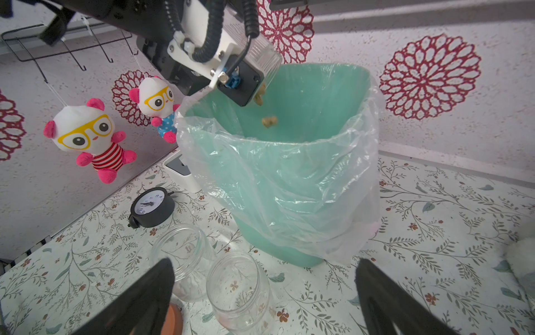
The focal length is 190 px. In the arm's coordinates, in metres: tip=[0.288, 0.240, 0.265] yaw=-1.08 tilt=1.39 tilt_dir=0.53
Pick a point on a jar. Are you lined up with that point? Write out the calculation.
Jar: pixel (248, 306)
Where the gripper would land if lowered vertically: below the image
Offset right in the image ~ -0.044 m
Offset up in the image ~ 0.029 m
Image right, in the arm's axes = (cos(yaw), sin(yaw)) = (cos(-1.08), sin(-1.08)) = (0.471, -0.882)
Image up, in the arm's axes = (-sin(yaw), cos(yaw)) = (0.882, 0.471)
Move = offset right * image right + offset up * image up = -0.044 * (0.471, -0.882) + 0.029 * (0.882, 0.471) = (0.005, 0.052) m
New position = tip + move = (0.288, 0.240) + (0.005, 0.052) = (0.293, 0.292) m
Length of the move = sqrt(0.005**2 + 0.052**2) = 0.052 m
Lined up (within 0.02 m)? 0.052 >= 0.02, so no
